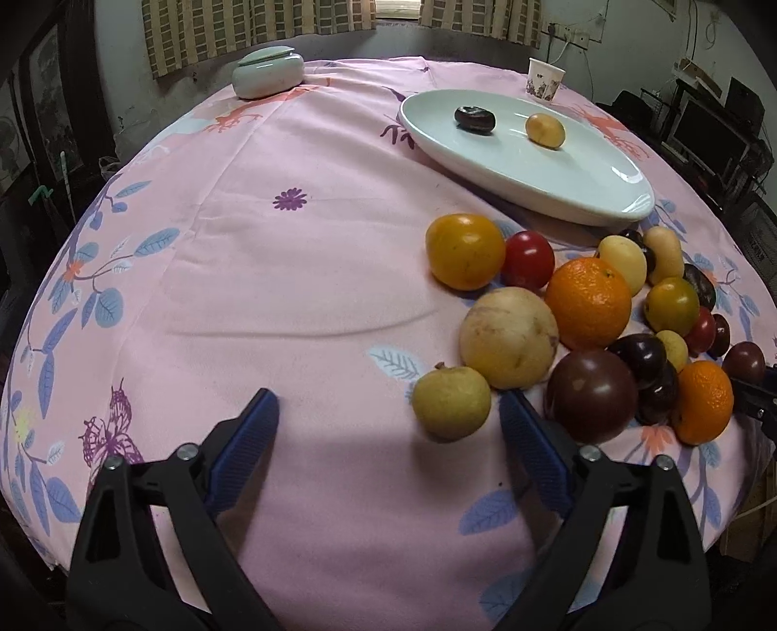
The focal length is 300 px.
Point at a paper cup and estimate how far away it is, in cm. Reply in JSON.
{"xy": [546, 77], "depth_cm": 35.7}
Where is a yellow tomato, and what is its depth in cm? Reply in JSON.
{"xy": [465, 246], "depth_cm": 12.8}
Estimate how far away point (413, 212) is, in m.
0.18
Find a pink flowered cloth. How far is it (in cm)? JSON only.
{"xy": [255, 250], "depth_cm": 16.5}
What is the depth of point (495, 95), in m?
0.29
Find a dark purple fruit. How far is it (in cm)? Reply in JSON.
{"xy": [473, 119], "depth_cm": 24.4}
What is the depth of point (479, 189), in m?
0.20
